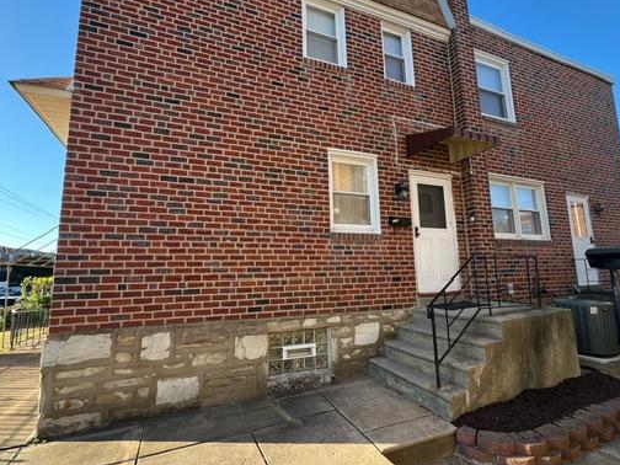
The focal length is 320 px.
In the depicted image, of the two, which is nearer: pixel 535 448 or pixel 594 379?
pixel 535 448

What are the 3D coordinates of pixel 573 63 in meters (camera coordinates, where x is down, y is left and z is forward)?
(-4.46, -6.96, 8.39)

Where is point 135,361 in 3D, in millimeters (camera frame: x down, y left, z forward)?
(1449, 1958, 3685)

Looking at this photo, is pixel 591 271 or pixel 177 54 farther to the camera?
pixel 591 271

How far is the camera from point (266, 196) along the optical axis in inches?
181

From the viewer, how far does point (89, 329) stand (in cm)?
357

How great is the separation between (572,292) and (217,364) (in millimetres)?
7507

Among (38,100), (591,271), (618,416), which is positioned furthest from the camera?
(591,271)

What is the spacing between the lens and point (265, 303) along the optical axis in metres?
4.36

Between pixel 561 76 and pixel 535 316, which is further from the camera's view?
pixel 561 76

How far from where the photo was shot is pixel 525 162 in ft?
23.1

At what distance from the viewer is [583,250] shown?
7536 millimetres

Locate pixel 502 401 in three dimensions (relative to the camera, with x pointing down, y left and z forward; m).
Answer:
(1.92, -2.19, 3.66)

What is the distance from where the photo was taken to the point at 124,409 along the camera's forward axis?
11.9 feet

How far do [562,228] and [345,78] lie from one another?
5.95 metres

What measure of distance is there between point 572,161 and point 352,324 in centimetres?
719

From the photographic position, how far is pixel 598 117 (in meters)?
8.54

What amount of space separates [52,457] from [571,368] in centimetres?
596

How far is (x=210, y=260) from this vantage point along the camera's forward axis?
4187 millimetres

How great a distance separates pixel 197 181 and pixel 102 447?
2.98 meters

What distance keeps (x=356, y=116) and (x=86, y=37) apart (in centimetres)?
384

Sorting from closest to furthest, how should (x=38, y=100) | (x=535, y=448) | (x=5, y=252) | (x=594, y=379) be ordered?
(x=535, y=448), (x=594, y=379), (x=38, y=100), (x=5, y=252)

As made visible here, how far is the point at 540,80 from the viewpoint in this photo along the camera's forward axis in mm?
7799
